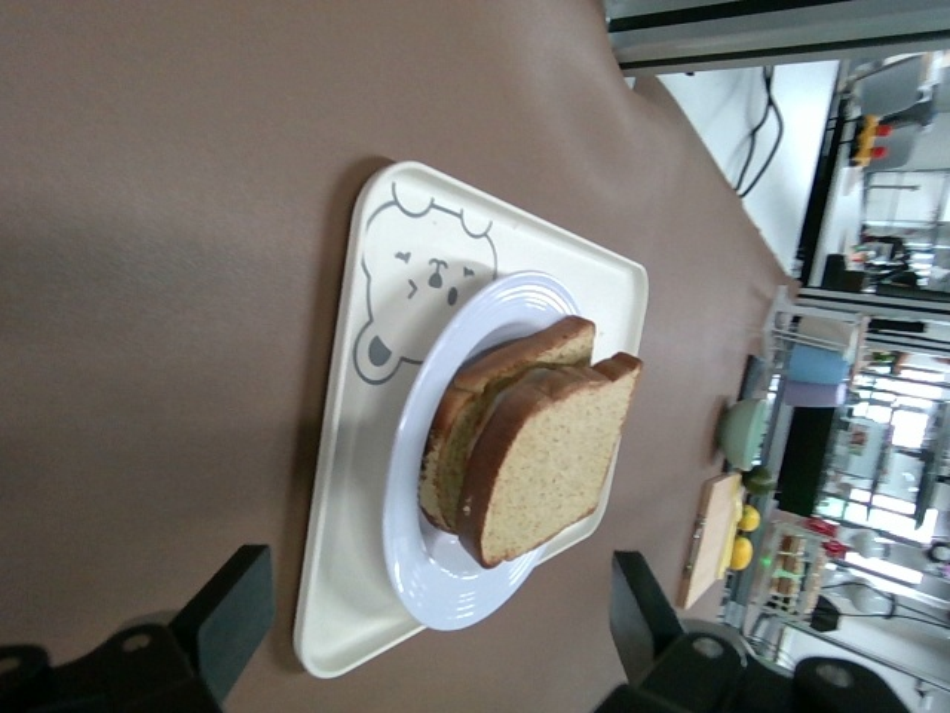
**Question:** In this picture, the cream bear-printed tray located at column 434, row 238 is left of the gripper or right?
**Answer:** Hmm, left.

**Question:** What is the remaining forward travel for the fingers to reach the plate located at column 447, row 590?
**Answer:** About 16.8 cm.

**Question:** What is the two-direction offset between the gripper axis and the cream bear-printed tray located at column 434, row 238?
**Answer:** It's 1.5 cm to the left and 11.6 cm up.

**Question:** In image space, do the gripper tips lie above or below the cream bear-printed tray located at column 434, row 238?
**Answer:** In the camera image, the gripper tips are below the cream bear-printed tray located at column 434, row 238.

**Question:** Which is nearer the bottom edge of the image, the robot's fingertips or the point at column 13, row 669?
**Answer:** The point at column 13, row 669 is closer to the bottom edge than the robot's fingertips.

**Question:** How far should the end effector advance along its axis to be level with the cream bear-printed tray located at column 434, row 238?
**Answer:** It's 15.8 cm.

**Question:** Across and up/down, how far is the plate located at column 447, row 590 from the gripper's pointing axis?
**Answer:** To line the gripper up with the plate located at column 447, row 590 in its own frame, it should move 0.9 cm to the left and 8.7 cm down.

